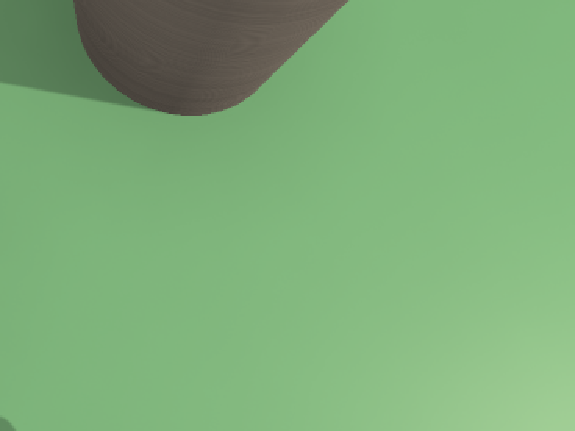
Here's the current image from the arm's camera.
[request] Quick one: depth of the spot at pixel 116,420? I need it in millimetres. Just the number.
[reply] 189
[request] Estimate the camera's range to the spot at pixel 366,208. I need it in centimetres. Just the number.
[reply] 22.5
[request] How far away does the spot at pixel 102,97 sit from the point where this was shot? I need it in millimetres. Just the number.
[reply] 210
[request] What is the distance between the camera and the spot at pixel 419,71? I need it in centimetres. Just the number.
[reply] 24.3
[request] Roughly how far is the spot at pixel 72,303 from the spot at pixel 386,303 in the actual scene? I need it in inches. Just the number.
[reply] 3.4
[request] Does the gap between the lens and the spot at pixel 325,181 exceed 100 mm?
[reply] Yes.
